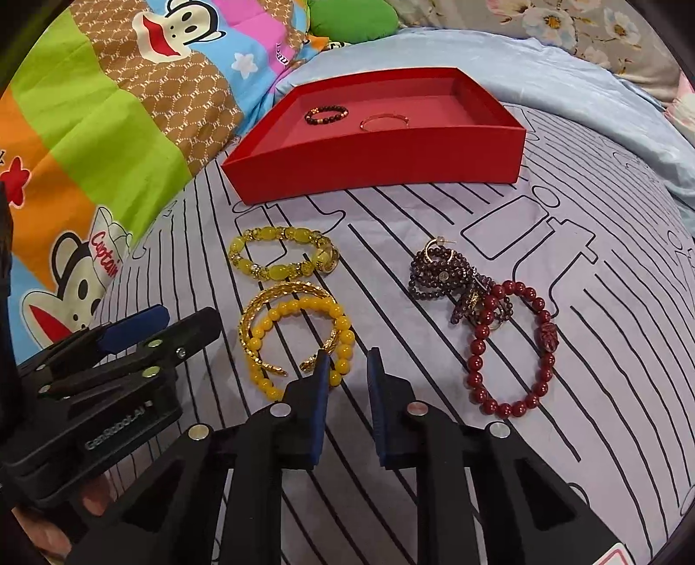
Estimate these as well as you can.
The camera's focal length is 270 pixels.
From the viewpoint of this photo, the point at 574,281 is 5 inches away.
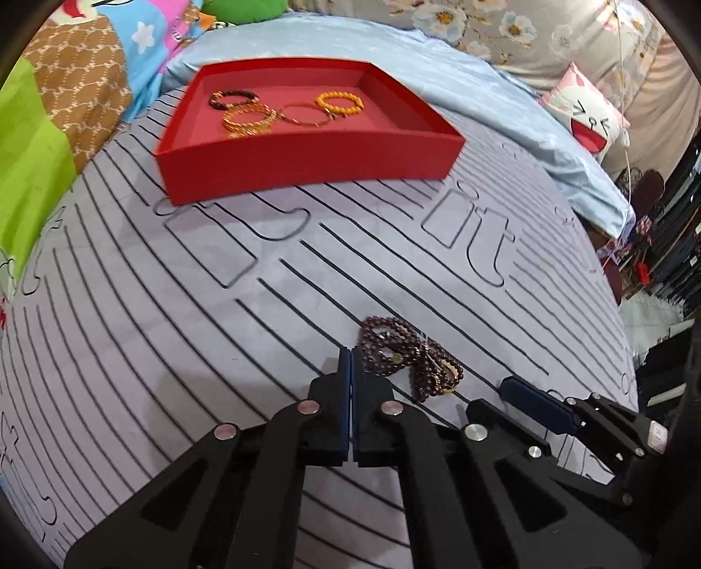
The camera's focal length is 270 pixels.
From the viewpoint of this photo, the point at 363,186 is 8 inches away.
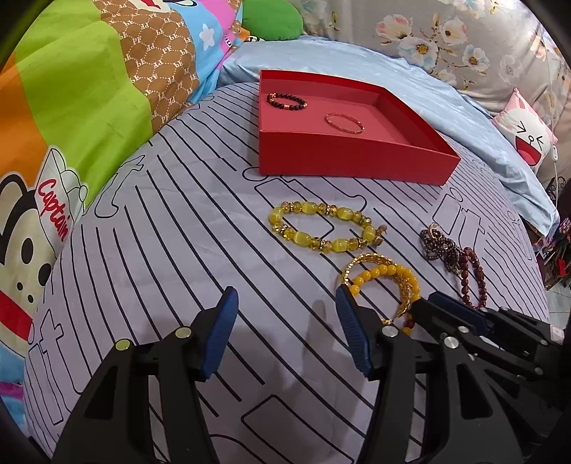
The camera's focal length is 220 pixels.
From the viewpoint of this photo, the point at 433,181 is 9 inches away.
